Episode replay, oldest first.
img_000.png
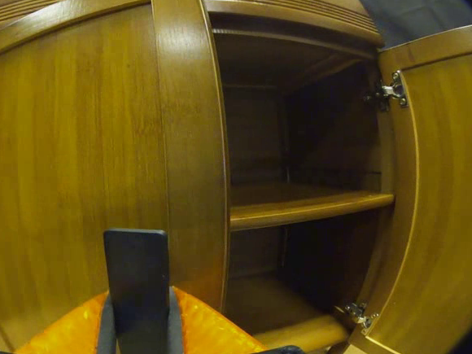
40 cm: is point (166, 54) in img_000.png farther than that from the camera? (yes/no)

No.

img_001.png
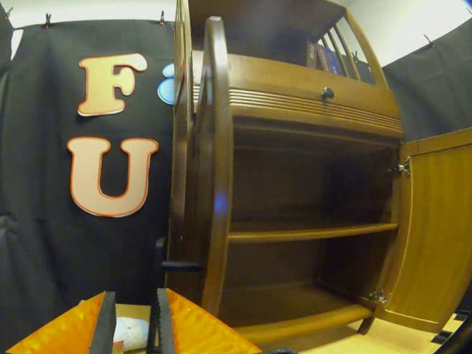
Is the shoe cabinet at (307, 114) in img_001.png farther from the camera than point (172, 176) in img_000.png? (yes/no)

Yes.

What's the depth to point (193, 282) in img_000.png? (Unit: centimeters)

16.3 cm.

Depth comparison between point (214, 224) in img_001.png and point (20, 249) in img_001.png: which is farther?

Point (20, 249) in img_001.png.

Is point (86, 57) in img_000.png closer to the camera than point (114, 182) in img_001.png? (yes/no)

Yes.

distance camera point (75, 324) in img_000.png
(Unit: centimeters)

8.5 cm.

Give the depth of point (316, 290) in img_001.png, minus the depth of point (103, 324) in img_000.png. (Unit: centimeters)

73.5 cm.

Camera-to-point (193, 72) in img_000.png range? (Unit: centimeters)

15.9 cm.

